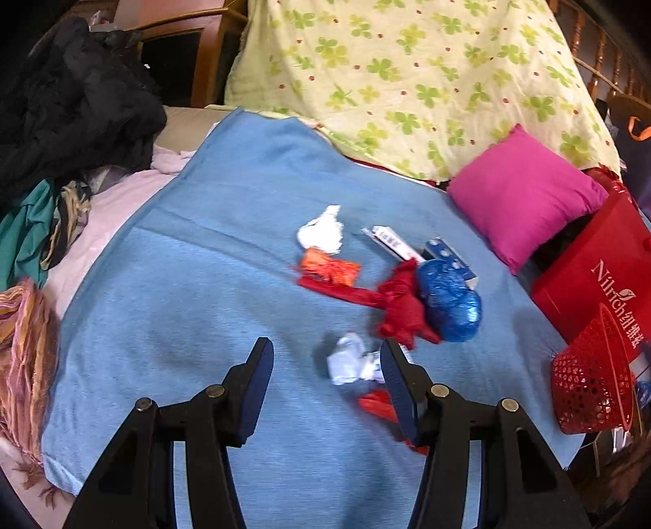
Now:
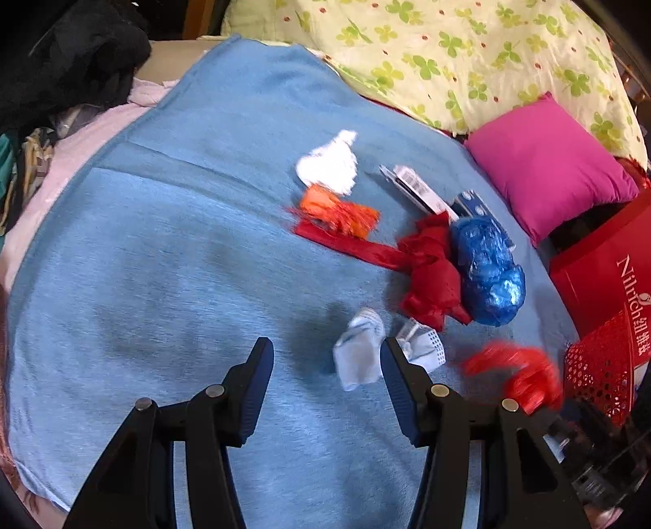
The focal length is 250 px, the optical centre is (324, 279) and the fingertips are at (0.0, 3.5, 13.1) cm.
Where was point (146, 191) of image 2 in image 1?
[183, 251]
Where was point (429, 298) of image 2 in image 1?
[398, 324]
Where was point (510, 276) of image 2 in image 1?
[465, 300]
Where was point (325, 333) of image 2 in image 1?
[321, 352]
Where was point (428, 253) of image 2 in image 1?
[396, 291]
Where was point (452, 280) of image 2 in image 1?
[416, 309]
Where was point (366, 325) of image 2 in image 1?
[350, 342]
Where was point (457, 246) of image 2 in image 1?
[419, 283]
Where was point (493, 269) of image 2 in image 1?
[449, 297]
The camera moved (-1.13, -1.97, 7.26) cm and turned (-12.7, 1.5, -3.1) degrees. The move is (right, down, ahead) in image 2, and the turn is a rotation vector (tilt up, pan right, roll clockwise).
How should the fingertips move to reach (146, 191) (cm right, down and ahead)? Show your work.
In image 1: (183, 251)
Lens distortion: too large to triangulate
Depth: about 17.2 cm
Right of the camera: about -15.9 cm
Down from the camera: about -7.8 cm
Offset = (right, down, depth) - fingertips = (-15.9, -7.8, 17.2) - (0.0, 3.5, 13.1) = (-15.9, -11.3, 4.1) cm
If I closed now, would that point be between the fingertips? no
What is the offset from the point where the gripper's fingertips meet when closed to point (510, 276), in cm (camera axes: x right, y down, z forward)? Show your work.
In image 1: (465, 300)
Lens distortion: too large to triangulate
Depth: about 16.8 cm
Right of the camera: about 15.7 cm
Down from the camera: about -0.3 cm
Offset = (right, down, depth) - fingertips = (15.7, -0.3, 16.8) - (0.0, 3.5, 13.1) = (15.7, -3.8, 3.7) cm
If I closed now, would that point be between the fingertips? no
